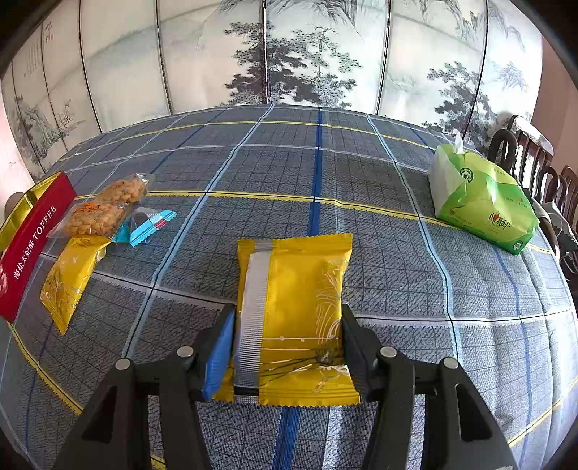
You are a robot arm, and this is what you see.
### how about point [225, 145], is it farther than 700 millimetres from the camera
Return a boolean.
False

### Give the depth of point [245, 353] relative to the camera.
94 millimetres

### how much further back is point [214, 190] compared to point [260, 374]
116 millimetres

